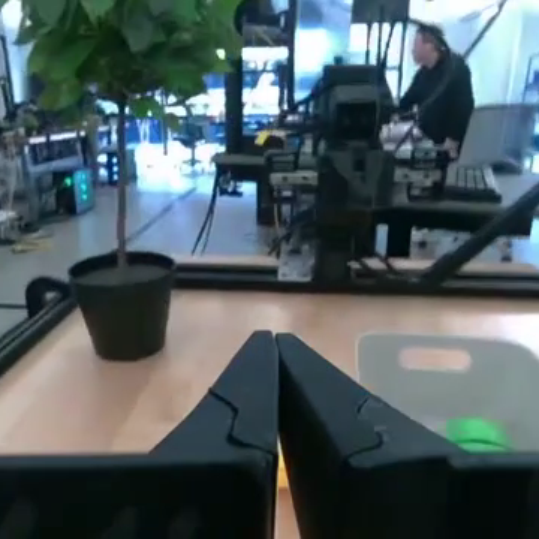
Operator: gripper aperture needed for the black plant pot?
Options: 4 cm | 9 cm
Robot: 9 cm
